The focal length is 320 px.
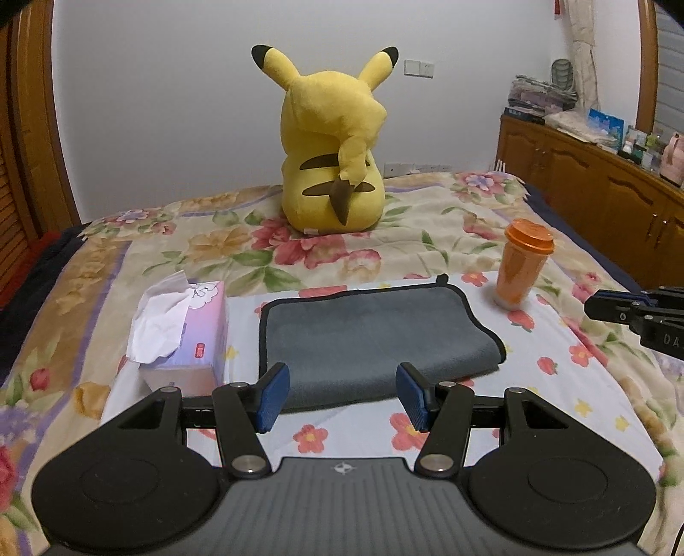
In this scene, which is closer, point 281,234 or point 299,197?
point 299,197

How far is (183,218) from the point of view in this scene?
0.767 m

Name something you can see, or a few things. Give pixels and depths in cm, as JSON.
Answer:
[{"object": "orange lidded cup", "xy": [519, 267], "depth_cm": 43.5}, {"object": "pink tissue box", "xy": [187, 337], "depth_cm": 33.0}, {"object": "wooden cabinet", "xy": [599, 200], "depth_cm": 107.8}, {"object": "yellow plush toy", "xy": [331, 170], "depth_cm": 62.4}]

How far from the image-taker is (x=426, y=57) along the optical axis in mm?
1330

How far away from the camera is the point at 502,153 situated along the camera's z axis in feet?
5.597

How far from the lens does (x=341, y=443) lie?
30.4 cm

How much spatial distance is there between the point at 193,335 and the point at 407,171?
5.589 feet

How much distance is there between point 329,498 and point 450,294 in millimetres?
473

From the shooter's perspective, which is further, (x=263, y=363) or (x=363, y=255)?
(x=363, y=255)

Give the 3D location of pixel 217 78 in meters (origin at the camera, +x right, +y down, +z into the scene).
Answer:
(-0.627, -1.061, 1.184)

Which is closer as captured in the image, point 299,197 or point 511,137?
point 299,197

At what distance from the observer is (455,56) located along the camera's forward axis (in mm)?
1331

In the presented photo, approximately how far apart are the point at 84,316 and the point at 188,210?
47.3cm

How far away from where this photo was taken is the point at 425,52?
130.8 cm

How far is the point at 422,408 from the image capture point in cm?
9.8

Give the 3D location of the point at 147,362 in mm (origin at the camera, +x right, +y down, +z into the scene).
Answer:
(-214, 71, 289)

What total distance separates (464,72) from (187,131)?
1.549m

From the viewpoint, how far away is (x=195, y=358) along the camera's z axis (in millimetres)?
312
